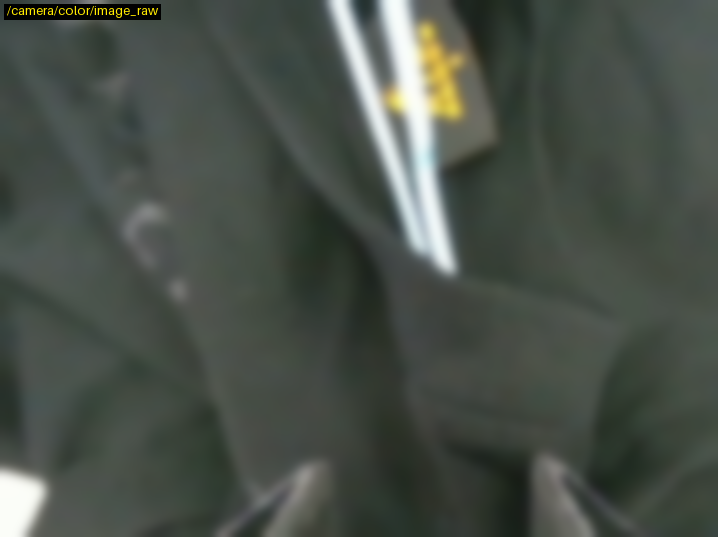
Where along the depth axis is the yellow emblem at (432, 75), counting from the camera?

19.0 cm.

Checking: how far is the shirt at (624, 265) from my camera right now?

20.5 cm.

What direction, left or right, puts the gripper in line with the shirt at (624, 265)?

Right.

